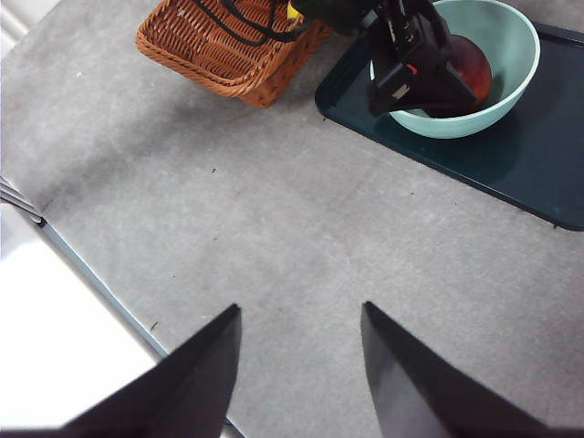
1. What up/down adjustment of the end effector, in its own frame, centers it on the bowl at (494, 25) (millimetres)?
up 95 mm
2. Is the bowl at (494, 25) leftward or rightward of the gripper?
right
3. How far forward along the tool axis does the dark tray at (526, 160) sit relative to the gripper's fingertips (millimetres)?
205 mm
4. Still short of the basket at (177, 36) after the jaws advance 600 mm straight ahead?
no
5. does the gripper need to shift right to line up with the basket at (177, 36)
no
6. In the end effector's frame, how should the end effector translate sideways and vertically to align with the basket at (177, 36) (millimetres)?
left 139 mm, then up 95 mm
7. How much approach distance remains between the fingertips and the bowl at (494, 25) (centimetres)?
24.4 cm
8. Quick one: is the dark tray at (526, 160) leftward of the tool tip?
no
